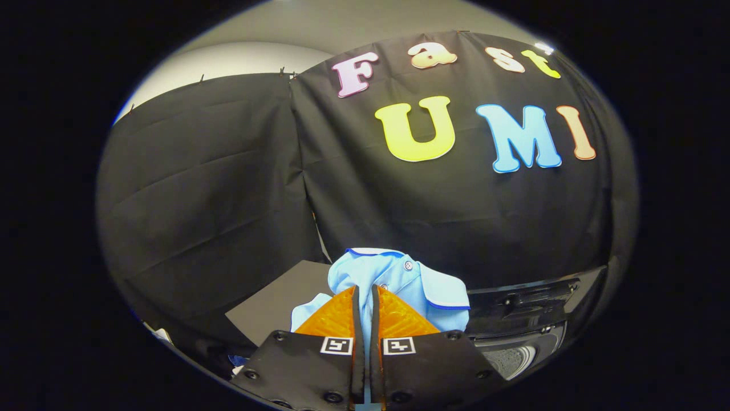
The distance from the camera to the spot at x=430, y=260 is 82.7 centimeters.
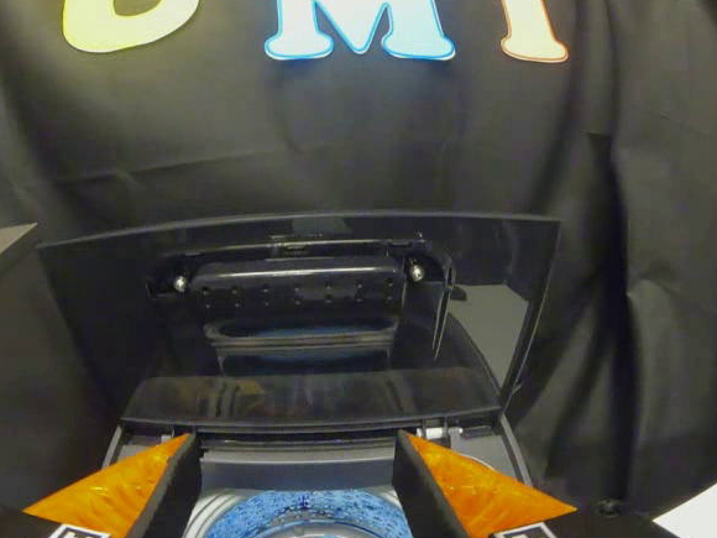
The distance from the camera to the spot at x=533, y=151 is 75.1 centimeters.
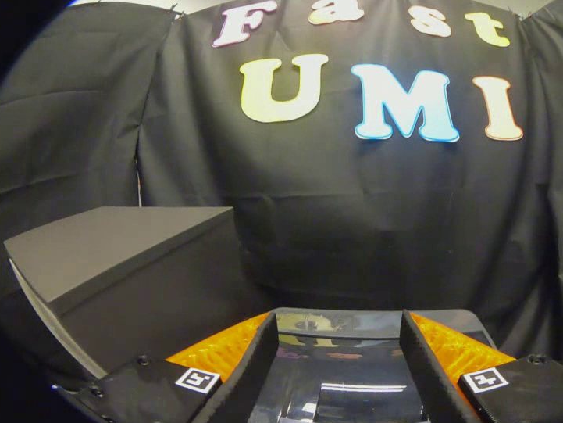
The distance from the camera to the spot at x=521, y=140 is 55.5 centimeters.
